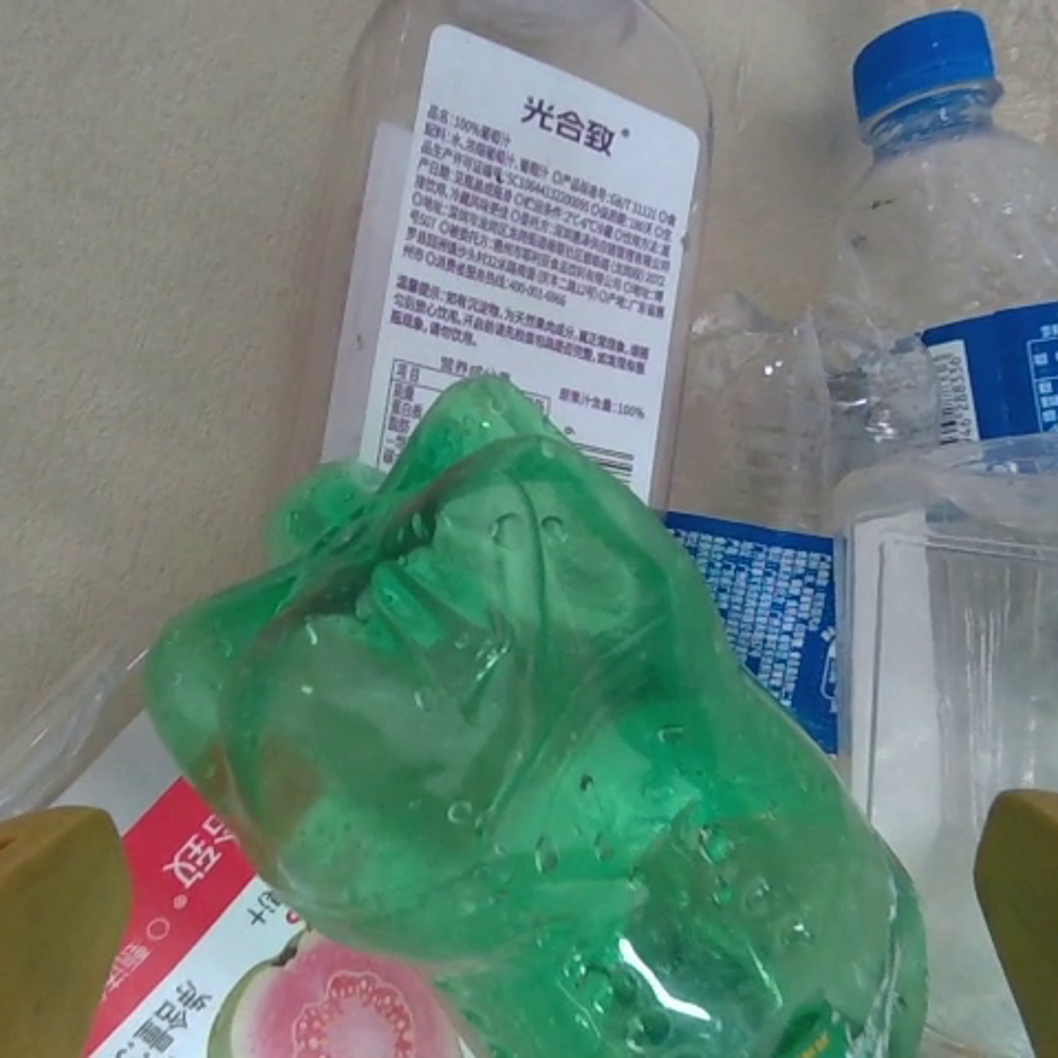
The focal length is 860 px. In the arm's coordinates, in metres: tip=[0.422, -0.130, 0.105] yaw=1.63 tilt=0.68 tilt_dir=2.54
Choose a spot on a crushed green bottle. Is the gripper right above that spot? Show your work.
Crushed green bottle: pixel (523, 728)
Where the gripper would land: (543, 837)
Offset right in the picture ≈ -0.008 m
Offset up in the picture ≈ 0.015 m
Picture right, in the arm's axes = (cos(yaw), sin(yaw)) = (cos(1.63), sin(1.63)) = (-0.059, 0.998)
Picture up, in the arm's axes = (-sin(yaw), cos(yaw)) = (-0.998, -0.059)
Move = offset right × picture right + offset up × picture up = -0.008 × (-0.059, 0.998) + 0.015 × (-0.998, -0.059) = (-0.014, -0.009) m
New position = tip + move = (0.422, -0.130) + (-0.014, -0.009) = (0.408, -0.139) m
Distance to move = √((-0.014)² + (-0.009)²) = 0.017 m
Lined up (within 0.02 m)? 0.017 < 0.02, so yes
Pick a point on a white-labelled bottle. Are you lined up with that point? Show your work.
White-labelled bottle: pixel (499, 243)
Where the gripper would land: (543, 837)
Offset right in the picture ≈ 0.013 m, ignoring height (the point only appears left of the landing spot because of the viewpoint)
Offset up in the picture ≈ 0.083 m
Picture right, in the arm's axes = (cos(yaw), sin(yaw)) = (cos(1.63), sin(1.63)) = (-0.059, 0.998)
Picture up, in the arm's axes = (-sin(yaw), cos(yaw)) = (-0.998, -0.059)
Move = offset right × picture right + offset up × picture up = 0.013 × (-0.059, 0.998) + 0.083 × (-0.998, -0.059) = (-0.084, 0.008) m
New position = tip + move = (0.422, -0.130) + (-0.084, 0.008) = (0.338, -0.122) m
Distance to move = √((-0.084)² + 0.008²) = 0.084 m
Lined up (within 0.02 m)? 0.084 ≥ 0.02, so no
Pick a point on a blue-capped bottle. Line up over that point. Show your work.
Blue-capped bottle: pixel (964, 243)
Where the gripper would land: (543, 837)
Offset right in the picture ≈ 0.121 m
Offset up in the picture ≈ 0.102 m
Picture right, in the arm's axes = (cos(yaw), sin(yaw)) = (cos(1.63), sin(1.63)) = (-0.059, 0.998)
Picture up, in the arm's axes = (-sin(yaw), cos(yaw)) = (-0.998, -0.059)
Move = offset right × picture right + offset up × picture up = 0.121 × (-0.059, 0.998) + 0.102 × (-0.998, -0.059) = (-0.109, 0.115) m
New position = tip + move = (0.422, -0.130) + (-0.109, 0.115) = (0.313, -0.015) m
Distance to move = √((-0.109)² + 0.115²) = 0.158 m
Lined up before the move (within 0.02 m)? 0.158 ≥ 0.02, so no
